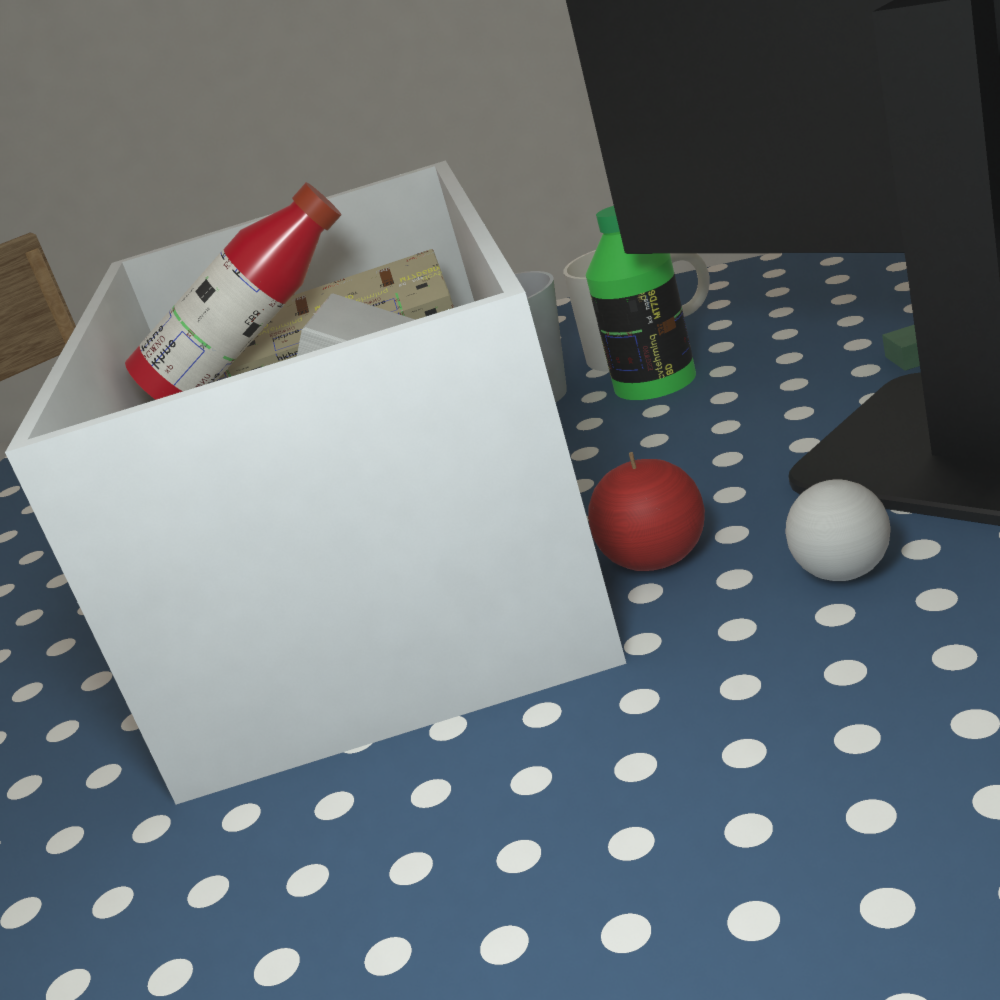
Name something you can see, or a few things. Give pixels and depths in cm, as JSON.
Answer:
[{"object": "ball", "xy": [838, 530], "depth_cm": 69.3}]

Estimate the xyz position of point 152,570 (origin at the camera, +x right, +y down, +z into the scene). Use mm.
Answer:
(-175, 36, 649)

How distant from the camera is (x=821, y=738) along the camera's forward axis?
613 millimetres

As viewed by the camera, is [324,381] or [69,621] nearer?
[324,381]

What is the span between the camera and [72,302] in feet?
13.15

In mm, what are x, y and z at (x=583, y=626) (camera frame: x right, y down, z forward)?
(45, 69, 698)

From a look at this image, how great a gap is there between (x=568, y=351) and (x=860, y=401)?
32.5 cm

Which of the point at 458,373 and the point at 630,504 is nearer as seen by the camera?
the point at 458,373

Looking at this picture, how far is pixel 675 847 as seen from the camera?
22.64 inches

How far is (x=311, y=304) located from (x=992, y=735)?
533 mm

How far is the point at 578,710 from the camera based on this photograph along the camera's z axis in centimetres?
68.5

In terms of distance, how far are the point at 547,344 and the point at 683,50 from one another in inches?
11.54

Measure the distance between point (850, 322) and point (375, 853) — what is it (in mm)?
637

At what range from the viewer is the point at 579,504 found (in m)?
0.67

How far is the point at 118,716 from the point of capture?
80.9cm

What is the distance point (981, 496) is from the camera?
74.6cm

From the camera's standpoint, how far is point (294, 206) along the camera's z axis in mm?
810

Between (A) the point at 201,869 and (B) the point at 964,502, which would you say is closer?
(A) the point at 201,869
